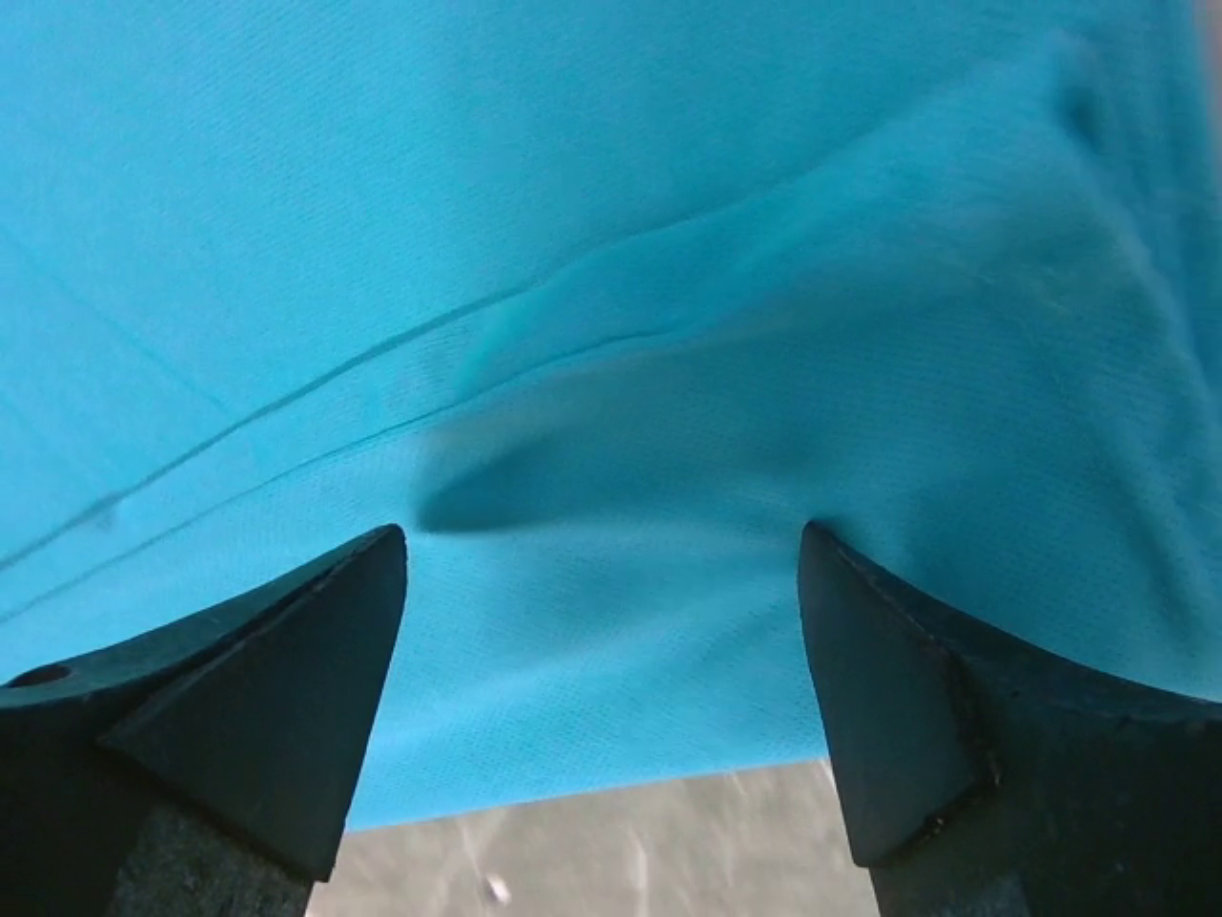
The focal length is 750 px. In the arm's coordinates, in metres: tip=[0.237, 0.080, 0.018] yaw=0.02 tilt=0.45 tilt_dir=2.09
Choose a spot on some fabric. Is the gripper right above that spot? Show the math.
Fabric: pixel (596, 295)
Spot straight below the gripper: (608, 528)
Gap right in the image ~ -0.002 m
Gap up in the image ~ 0.048 m
Image right, in the arm's axes = (cos(yaw), sin(yaw)) = (cos(0.02), sin(0.02)) = (1.000, 0.020)
Image up, in the arm's axes = (-sin(yaw), cos(yaw)) = (-0.020, 1.000)
Move = gap right * image right + gap up * image up = -0.002 * (1.000, 0.020) + 0.048 * (-0.020, 1.000) = (-0.003, 0.048) m
Target = tip + move = (0.237, 0.080) + (-0.003, 0.048) = (0.234, 0.128) m
Distance to move = sqrt((-0.003)**2 + 0.048**2) = 0.048 m
Lined up (within 0.02 m)? 0.048 >= 0.02, so no
